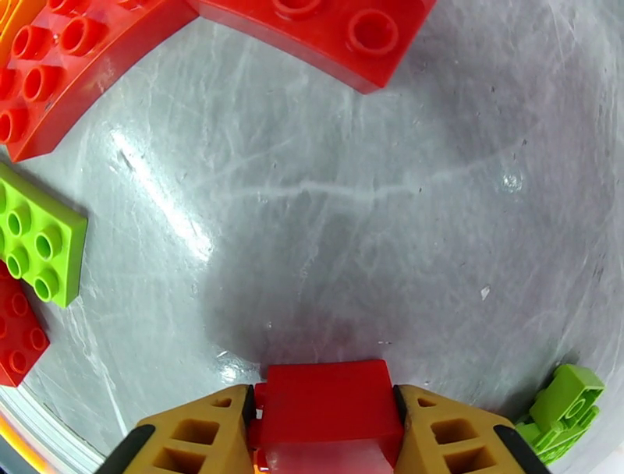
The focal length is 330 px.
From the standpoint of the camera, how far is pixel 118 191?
3.08 inches

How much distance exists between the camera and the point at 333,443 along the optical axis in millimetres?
70

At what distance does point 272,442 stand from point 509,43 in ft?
0.420

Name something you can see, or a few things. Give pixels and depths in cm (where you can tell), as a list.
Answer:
- green plate (39,238)
- red lego (324,425): 7.5 cm

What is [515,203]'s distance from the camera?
87 mm

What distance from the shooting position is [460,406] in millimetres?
70

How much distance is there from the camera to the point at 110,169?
7.6cm

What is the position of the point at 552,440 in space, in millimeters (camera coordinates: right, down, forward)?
(103, 89, 91)

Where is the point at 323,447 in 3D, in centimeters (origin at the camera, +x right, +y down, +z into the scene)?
(0.1, 5.3, 7.0)

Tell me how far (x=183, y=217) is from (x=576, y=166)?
12.7 cm

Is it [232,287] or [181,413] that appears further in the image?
[232,287]

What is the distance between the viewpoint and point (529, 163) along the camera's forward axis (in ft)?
0.271

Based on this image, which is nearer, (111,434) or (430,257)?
(430,257)

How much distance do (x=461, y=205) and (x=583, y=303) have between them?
89 mm

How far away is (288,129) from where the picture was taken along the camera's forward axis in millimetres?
76

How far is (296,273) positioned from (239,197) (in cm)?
2.6

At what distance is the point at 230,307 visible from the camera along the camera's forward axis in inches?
3.64

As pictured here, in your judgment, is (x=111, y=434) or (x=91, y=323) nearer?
(x=91, y=323)
